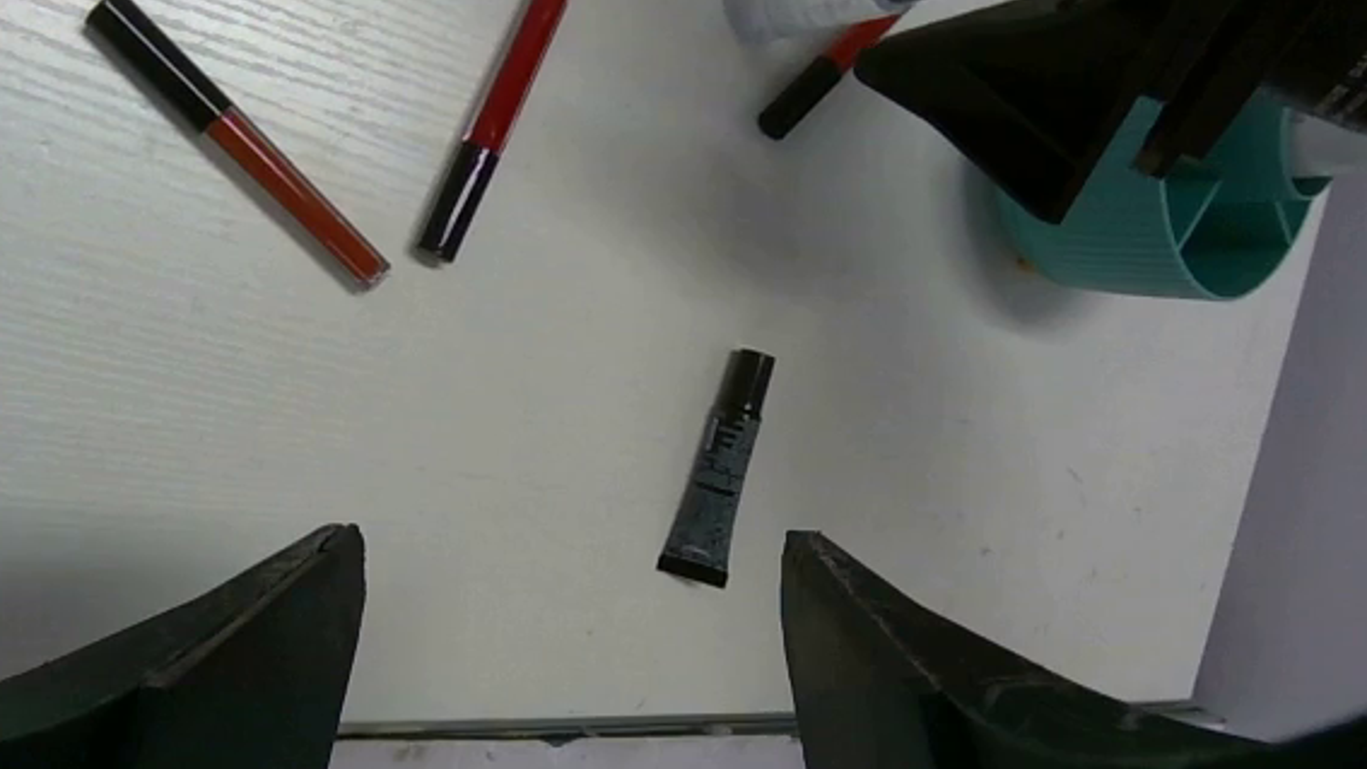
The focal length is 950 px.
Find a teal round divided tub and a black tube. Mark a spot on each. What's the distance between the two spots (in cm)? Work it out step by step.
Teal round divided tub: pixel (1153, 237), depth ≈ 38.8 cm
Black tube: pixel (719, 468), depth ≈ 38.4 cm
Offset in the image plane ≈ 20.5 cm
Depth offset = 38.8 - 38.4 = 0.4 cm
Distance = √(offset in the image plane² + depth offset²) = √(20.5² + 0.4²) = 20.5 cm
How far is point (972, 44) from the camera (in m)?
0.259
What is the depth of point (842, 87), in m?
0.400
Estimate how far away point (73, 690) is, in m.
0.083
